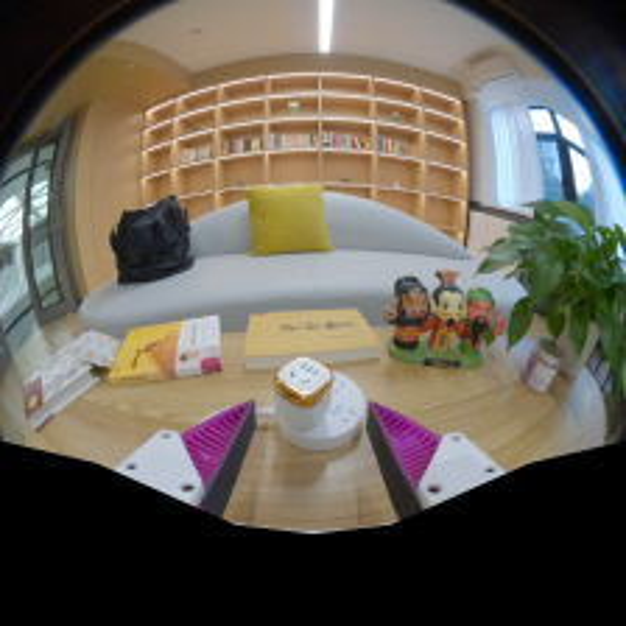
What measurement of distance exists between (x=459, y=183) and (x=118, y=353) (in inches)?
127.37

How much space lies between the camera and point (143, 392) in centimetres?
27.3

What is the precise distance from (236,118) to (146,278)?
7.662ft

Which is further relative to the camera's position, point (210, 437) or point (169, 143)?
point (169, 143)

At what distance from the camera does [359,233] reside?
1.216m

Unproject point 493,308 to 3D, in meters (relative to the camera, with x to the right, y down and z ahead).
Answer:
(0.285, -0.005, 0.310)

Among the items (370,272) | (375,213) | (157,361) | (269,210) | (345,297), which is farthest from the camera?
(375,213)

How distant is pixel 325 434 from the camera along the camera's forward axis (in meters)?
0.215

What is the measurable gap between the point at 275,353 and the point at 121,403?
24.8cm

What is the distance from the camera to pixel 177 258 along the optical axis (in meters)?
0.884

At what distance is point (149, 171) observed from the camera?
6.594ft

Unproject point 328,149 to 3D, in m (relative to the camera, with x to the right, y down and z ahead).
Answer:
(0.149, -1.626, 2.052)

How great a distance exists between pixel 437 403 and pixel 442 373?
0.070 m

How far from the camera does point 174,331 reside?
393mm

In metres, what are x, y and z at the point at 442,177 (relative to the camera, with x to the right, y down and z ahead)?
(1.570, -1.632, 2.318)

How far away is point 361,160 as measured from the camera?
7.394ft

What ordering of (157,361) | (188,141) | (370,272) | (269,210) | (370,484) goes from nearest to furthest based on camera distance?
(370,484) → (157,361) → (370,272) → (269,210) → (188,141)

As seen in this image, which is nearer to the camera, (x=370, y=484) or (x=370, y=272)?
(x=370, y=484)

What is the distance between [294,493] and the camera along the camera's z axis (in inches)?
7.00

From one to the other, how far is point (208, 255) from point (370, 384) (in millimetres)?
1117

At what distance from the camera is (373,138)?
2006mm

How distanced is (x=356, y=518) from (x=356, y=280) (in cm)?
72.7

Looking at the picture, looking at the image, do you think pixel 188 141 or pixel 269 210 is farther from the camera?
pixel 188 141
